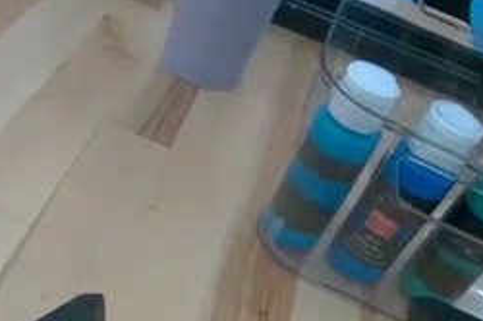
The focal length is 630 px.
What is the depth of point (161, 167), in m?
0.36
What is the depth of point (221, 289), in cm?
30.7
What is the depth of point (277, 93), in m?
0.45
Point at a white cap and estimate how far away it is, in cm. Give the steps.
Position in the image: (369, 82)
Opposite edges: (349, 128), (379, 68)
Apparent span = √((379 - 349)² + (128 - 68)²) = 67 px
Physical span ≈ 3.1 cm
Depth = focal length · physical span / apparent span = 630 · 3.1 / 67 = 29.1 cm
